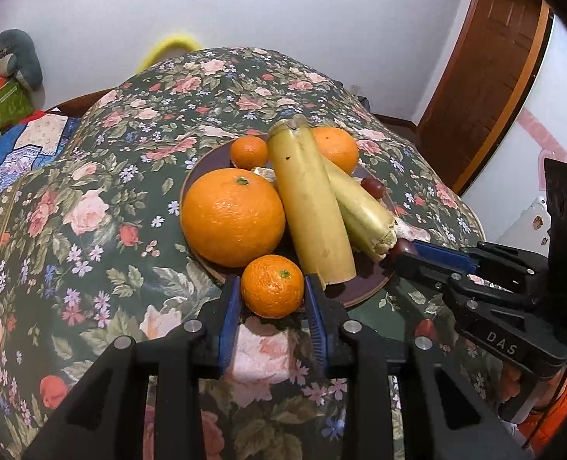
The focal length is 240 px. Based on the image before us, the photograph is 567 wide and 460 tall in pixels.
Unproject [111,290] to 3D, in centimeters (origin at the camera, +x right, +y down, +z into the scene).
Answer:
(-11.3, 4.2, 12.5)

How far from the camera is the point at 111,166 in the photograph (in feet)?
0.642

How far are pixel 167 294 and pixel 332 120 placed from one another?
0.347 m

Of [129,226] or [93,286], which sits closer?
[93,286]

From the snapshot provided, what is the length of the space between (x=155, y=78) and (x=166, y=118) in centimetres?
19.0

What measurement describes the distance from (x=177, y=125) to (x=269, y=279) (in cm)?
31.6

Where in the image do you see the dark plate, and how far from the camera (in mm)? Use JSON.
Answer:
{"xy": [367, 295], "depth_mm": 152}

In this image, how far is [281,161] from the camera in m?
0.140

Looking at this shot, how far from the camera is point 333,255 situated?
0.134 metres

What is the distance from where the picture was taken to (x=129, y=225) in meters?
0.159

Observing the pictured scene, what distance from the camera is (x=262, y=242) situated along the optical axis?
0.445ft

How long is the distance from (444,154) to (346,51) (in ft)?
4.014

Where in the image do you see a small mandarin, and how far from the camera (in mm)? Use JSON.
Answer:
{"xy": [272, 285], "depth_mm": 109}

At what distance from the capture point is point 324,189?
0.139 m

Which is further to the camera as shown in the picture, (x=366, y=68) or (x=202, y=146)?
(x=366, y=68)

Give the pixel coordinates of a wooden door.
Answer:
(495, 67)

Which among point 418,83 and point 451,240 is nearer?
point 451,240

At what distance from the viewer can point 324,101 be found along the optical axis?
40.7 cm

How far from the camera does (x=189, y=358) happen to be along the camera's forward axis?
0.200ft

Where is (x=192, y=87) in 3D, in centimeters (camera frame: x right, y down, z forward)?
(-18.3, -28.8, 39.6)

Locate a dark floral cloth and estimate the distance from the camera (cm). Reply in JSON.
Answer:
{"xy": [91, 218], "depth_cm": 14.8}
